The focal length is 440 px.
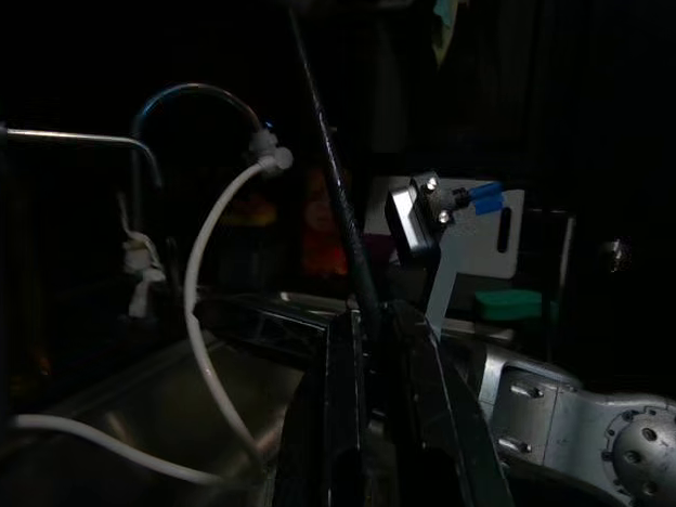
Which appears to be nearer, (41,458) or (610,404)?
(610,404)

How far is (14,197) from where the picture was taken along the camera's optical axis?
0.355m

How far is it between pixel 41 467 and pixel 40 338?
0.108m

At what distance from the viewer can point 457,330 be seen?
65.0cm

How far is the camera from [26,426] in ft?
1.159

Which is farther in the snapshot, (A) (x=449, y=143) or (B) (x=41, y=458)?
(A) (x=449, y=143)

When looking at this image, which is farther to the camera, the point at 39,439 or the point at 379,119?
the point at 379,119

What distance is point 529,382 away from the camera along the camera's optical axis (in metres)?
0.207

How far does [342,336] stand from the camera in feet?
0.296

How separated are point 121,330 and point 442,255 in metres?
0.440

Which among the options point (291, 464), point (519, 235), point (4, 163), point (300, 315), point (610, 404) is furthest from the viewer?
point (519, 235)

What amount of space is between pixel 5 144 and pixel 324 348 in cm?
33.5

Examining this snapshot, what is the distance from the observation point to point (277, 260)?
0.772 meters

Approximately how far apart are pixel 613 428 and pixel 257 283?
1.905 feet

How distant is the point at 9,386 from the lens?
33.2 cm

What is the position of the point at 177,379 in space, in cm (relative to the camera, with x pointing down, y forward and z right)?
(14.4, 50.6, -18.4)

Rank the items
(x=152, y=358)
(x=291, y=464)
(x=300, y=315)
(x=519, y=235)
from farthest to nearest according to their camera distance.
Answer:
(x=519, y=235) > (x=152, y=358) > (x=300, y=315) > (x=291, y=464)

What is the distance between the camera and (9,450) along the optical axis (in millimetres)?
345

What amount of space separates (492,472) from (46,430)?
423 mm

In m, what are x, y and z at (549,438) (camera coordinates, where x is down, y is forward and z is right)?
(0.087, 0.205, 0.099)

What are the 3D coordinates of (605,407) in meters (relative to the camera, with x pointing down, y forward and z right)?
(0.071, 0.200, 0.123)

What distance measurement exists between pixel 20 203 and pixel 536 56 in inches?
33.25

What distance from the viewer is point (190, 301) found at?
41.5cm
